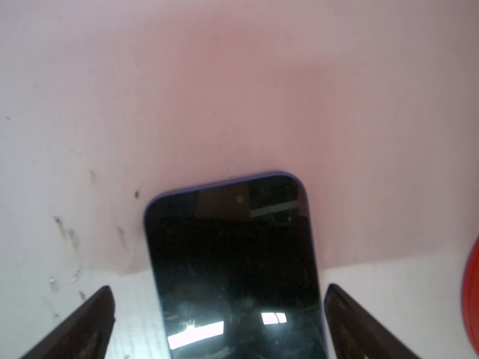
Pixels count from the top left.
[request] Estimate the straight-line distance from the gripper tips to the phone at (229,235). A rough figure will do.
[reply] 1 inch
